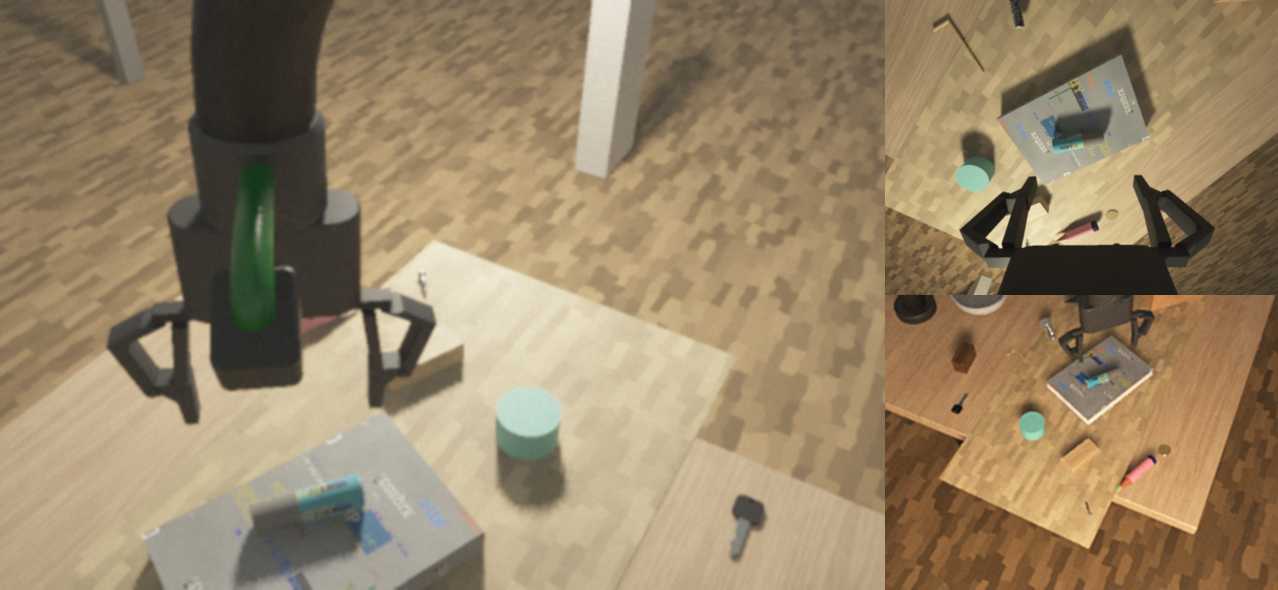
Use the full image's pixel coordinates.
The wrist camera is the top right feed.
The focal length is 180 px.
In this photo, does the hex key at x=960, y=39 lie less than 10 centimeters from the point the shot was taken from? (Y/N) N.
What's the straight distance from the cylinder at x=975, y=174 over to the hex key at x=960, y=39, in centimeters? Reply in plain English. Straight line: 17.6 centimeters.
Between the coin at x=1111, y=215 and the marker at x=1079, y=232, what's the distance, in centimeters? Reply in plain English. Just about 6.9 centimeters.
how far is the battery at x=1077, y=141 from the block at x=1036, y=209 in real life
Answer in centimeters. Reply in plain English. I'd say 15.2 centimeters.
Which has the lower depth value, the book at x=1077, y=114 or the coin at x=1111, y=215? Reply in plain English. The book, I think.
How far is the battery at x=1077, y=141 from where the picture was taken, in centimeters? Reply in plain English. Looks like 24.2 centimeters.
